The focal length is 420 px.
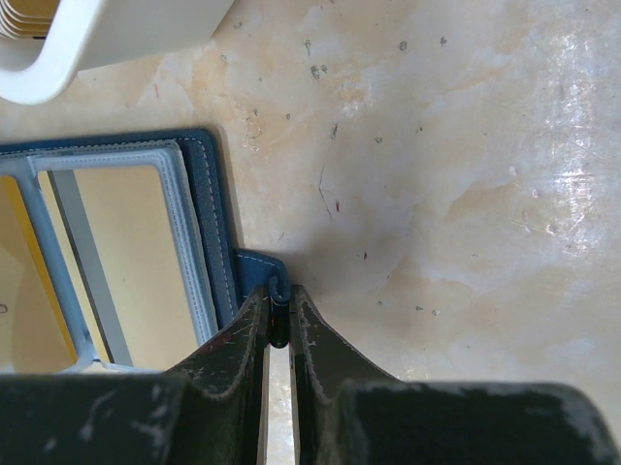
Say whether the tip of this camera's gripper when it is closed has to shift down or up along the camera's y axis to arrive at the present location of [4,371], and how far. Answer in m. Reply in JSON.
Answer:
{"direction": "down", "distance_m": 0.034}

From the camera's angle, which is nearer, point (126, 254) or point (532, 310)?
point (532, 310)

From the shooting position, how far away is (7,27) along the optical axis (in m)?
0.078

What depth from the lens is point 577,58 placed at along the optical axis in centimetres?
10.3

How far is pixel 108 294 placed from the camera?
162 millimetres

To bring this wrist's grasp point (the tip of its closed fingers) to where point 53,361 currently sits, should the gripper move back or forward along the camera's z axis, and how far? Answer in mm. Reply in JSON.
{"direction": "forward", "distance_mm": 25}

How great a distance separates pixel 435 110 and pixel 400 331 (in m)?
0.073

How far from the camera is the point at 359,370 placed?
7.7 cm

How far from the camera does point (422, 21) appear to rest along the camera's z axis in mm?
109

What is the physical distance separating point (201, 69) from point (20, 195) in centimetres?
9.1

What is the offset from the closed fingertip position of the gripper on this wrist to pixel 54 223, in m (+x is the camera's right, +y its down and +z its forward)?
(-0.087, -0.025, 0.006)

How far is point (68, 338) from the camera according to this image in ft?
0.580

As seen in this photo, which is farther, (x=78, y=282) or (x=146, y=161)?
(x=78, y=282)

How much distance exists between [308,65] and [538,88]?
6.1 cm

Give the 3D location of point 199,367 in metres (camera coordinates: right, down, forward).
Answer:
(-0.021, 0.025, 0.076)

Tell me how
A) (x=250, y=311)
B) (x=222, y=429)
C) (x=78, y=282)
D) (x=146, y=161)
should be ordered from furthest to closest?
(x=78, y=282), (x=146, y=161), (x=250, y=311), (x=222, y=429)

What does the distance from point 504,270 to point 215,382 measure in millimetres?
95

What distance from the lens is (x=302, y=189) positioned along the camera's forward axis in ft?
0.444

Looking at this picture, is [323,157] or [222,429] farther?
[323,157]

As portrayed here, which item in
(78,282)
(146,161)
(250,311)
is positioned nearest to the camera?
(250,311)

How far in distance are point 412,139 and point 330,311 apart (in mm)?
65

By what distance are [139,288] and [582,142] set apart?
0.148 meters

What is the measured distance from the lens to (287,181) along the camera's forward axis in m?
0.136

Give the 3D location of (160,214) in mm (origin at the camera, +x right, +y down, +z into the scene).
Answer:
(-51, -6, 140)

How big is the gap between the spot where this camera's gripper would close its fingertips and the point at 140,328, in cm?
6.2

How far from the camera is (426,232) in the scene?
12.9cm

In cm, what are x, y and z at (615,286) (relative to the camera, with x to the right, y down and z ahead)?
(8.5, 1.5, 12.0)
